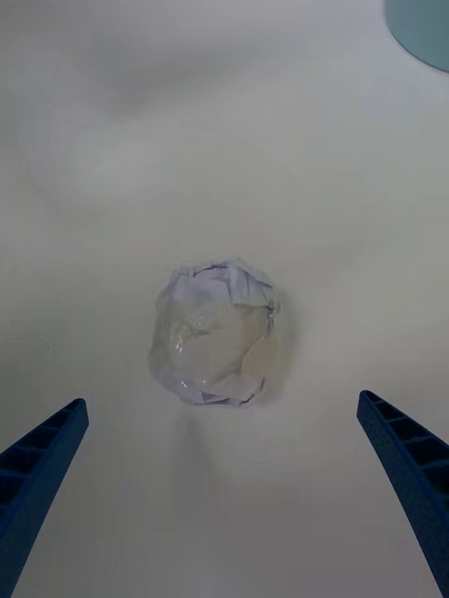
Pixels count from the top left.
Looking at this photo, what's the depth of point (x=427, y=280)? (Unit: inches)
approx. 9.3 inches
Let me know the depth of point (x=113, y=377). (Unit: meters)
approx. 0.237 meters
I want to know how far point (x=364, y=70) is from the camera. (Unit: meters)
approx. 0.289 meters
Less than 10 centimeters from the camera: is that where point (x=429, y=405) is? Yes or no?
no
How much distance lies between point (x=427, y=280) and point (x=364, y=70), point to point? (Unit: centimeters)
approx. 18.0 centimeters
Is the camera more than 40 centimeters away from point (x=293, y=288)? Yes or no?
no
